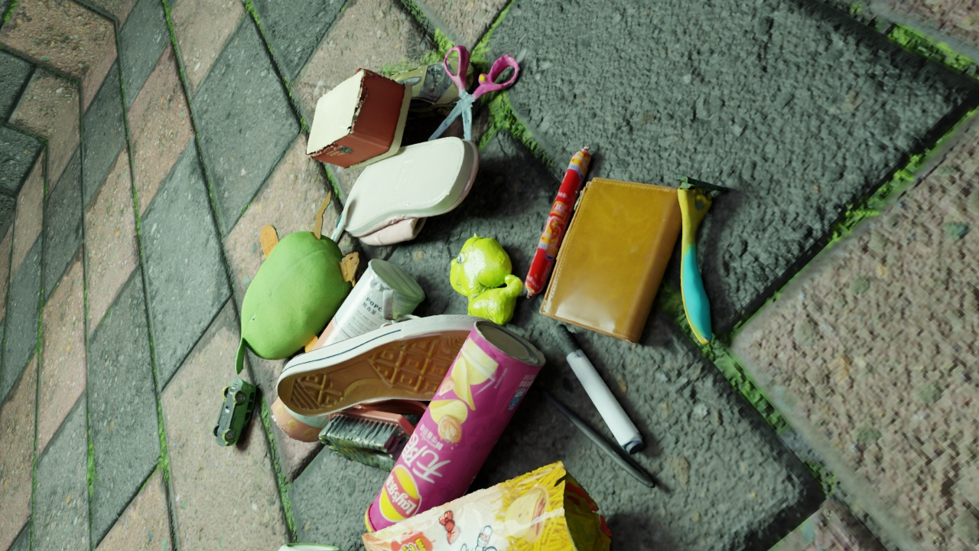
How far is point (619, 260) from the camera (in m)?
0.582
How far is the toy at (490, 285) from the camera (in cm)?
69.2
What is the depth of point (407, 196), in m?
0.772
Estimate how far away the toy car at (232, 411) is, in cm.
94.4
